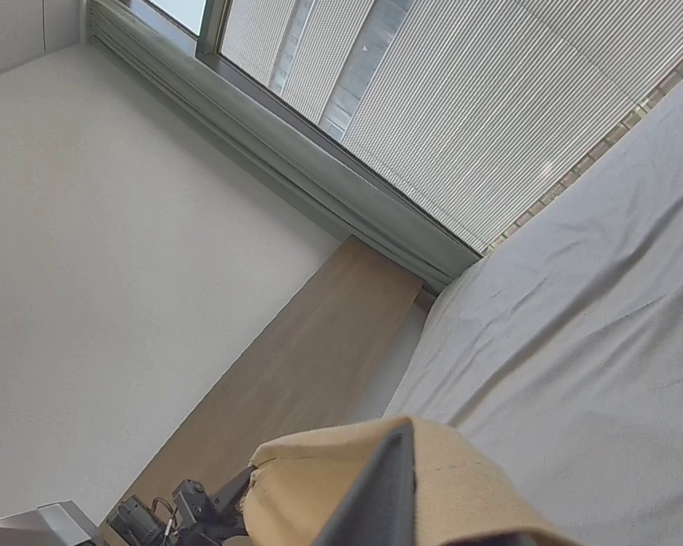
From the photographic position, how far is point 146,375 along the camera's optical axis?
109.2 cm

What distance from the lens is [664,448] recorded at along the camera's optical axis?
24.0 cm

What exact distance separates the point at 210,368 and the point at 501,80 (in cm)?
134.7

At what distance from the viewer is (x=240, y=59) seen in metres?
1.548

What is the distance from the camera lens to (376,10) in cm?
107.2

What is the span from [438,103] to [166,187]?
1172 mm

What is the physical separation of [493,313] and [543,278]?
179 mm

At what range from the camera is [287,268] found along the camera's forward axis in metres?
1.483

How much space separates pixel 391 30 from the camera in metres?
1.089

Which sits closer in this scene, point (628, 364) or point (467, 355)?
point (628, 364)

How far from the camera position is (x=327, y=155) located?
1.393 meters

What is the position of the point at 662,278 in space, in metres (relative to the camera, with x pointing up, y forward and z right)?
(-0.017, 0.366, 0.432)

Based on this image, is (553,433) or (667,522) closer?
(667,522)

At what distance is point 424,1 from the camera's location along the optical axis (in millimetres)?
966

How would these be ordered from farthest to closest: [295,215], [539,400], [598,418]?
[295,215] > [539,400] > [598,418]

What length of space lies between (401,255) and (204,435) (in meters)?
0.981

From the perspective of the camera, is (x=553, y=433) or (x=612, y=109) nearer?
(x=553, y=433)

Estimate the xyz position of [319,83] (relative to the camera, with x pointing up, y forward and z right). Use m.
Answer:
(0.784, 1.392, -0.117)

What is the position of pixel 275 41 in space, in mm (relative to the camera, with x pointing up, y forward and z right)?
(980, 1383, -325)

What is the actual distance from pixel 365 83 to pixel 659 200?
112.8 cm

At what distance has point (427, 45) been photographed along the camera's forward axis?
1054 mm

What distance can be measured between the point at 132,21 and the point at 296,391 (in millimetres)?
1891

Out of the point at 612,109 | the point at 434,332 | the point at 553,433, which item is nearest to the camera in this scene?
the point at 553,433
